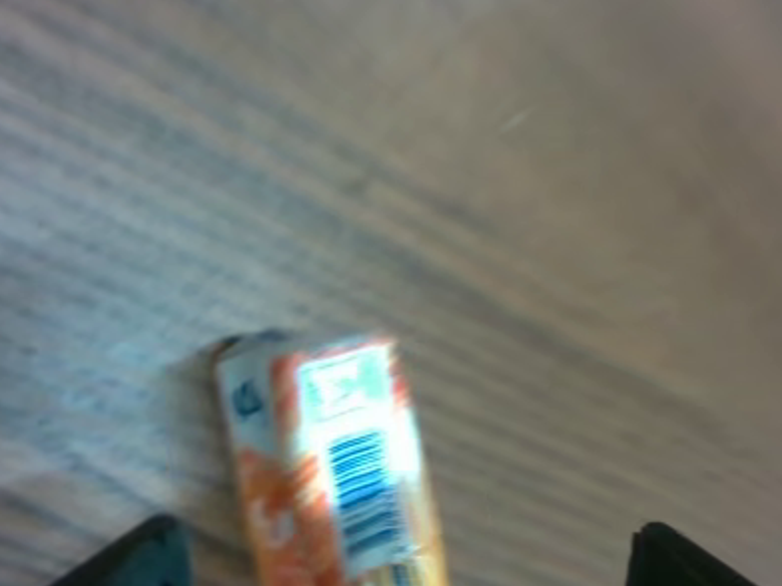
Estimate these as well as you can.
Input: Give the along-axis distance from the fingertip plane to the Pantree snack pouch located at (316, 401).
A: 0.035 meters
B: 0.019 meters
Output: A
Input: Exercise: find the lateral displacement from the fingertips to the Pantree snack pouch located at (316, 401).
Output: 0.019 meters left.
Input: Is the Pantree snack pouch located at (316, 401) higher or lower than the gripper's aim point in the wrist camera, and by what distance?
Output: 0.004 meters up.
